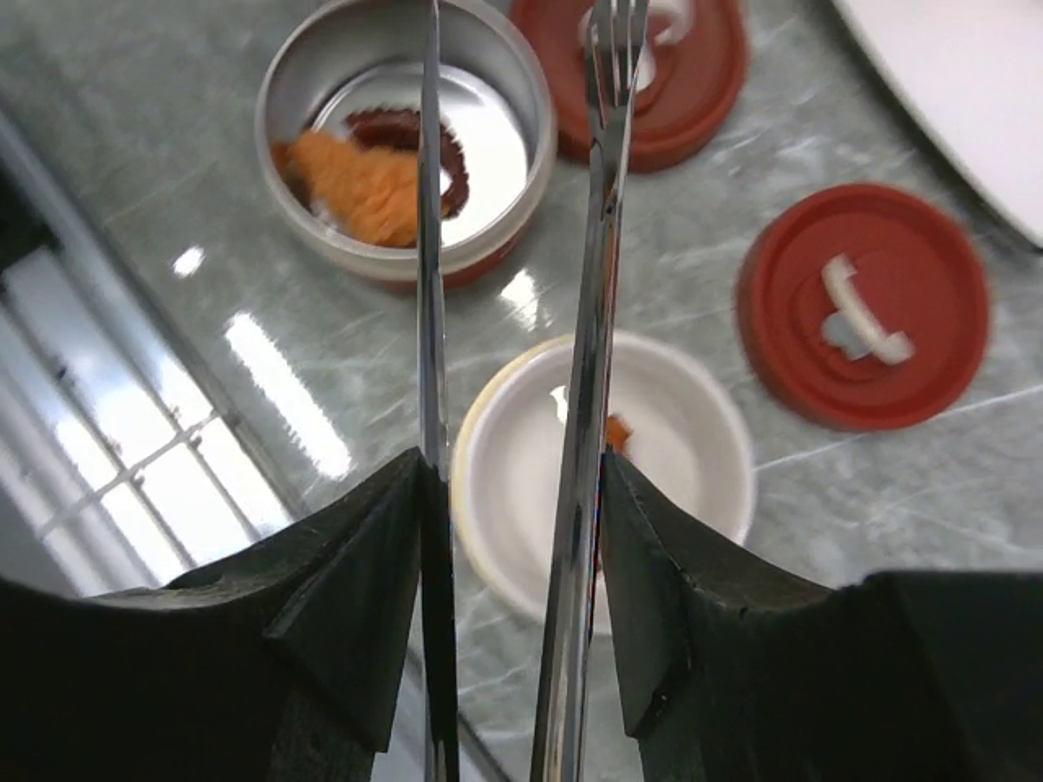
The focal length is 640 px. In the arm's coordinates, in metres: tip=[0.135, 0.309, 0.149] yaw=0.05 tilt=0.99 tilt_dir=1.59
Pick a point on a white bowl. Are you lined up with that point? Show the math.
White bowl: at (685, 489)
Going straight down, the gripper lands at: (510, 463)
Error right in the picture ≈ 0.074 m
Error up in the picture ≈ -0.011 m
Picture right, in the arm's axes = (cos(yaw), sin(yaw)) = (cos(0.05), sin(0.05)) = (0.999, 0.050)
Picture up, in the arm's axes = (-sin(yaw), cos(yaw)) = (-0.050, 0.999)
Move = error right × picture right + error up × picture up = 0.074 × (0.999, 0.050) + (-0.011) × (-0.050, 0.999) = (0.074, -0.007) m
New position = tip + move = (0.135, 0.309) + (0.074, -0.007) = (0.209, 0.302) m
Distance to move = √(0.074² + (-0.007)²) = 0.074 m
Lined up (within 0.02 m)? 0.074 ≥ 0.02, so no
